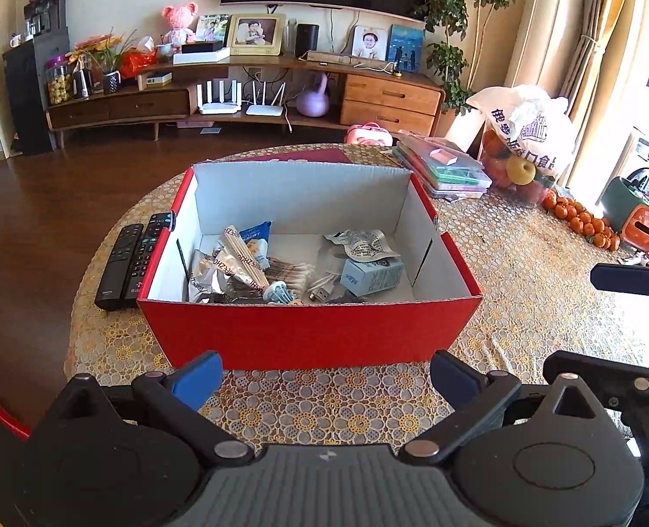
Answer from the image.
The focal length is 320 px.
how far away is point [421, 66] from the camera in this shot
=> 1.62 m.
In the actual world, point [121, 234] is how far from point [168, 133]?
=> 1.77 m.
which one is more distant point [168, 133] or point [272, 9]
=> Point [168, 133].
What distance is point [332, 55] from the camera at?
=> 1.47 m.
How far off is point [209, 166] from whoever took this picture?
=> 0.36 m.
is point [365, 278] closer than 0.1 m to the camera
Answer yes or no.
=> No.
